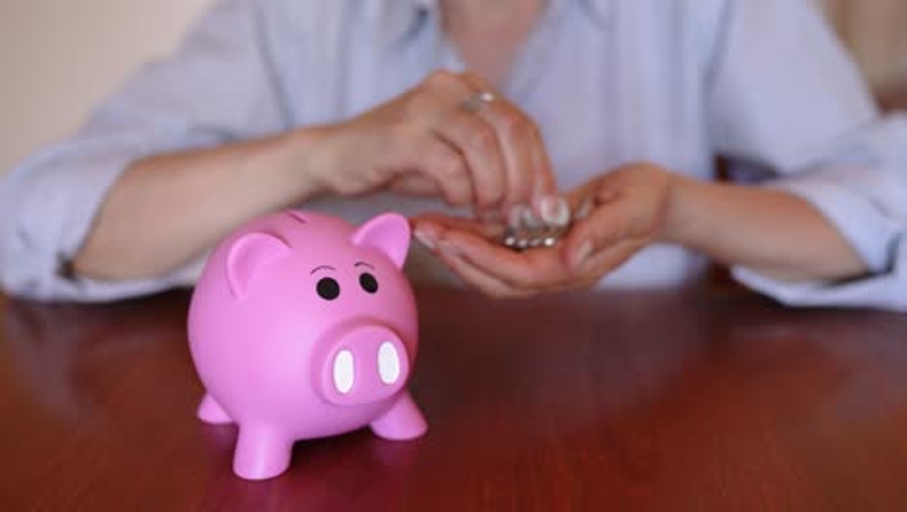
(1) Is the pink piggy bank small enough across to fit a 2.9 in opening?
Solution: no
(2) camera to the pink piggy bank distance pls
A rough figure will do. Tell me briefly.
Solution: Maybe 21 in.
